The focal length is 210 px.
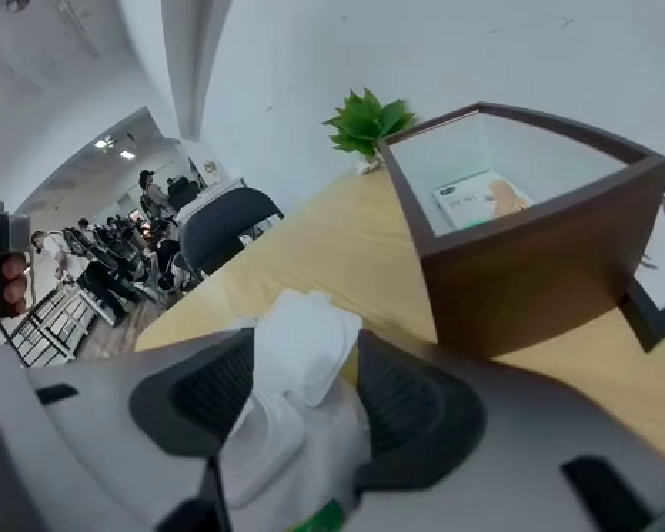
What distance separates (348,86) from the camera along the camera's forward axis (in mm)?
348

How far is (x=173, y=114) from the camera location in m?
1.311

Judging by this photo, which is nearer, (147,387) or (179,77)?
(147,387)

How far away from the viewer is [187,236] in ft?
2.468

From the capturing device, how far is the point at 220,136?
1.235 metres

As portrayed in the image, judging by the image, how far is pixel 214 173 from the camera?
6.026ft

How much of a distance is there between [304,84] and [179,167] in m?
4.430

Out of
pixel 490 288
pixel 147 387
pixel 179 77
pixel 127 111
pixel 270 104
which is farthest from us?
pixel 127 111

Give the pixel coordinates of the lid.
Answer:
(304,344)

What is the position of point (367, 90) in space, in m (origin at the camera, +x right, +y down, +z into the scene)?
(0.077, -0.330, 0.330)

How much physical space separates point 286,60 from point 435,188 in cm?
51.4

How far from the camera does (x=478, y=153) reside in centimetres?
19.6

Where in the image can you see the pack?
(291, 489)

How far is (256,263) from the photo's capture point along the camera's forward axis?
35.0 centimetres

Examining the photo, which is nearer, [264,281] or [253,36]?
[264,281]

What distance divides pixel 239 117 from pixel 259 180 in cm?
44.8

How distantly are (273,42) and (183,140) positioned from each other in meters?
2.605

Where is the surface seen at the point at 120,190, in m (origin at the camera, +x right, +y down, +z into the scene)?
(-4.013, -1.280, 2.777)

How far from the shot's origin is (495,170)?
18.8 cm
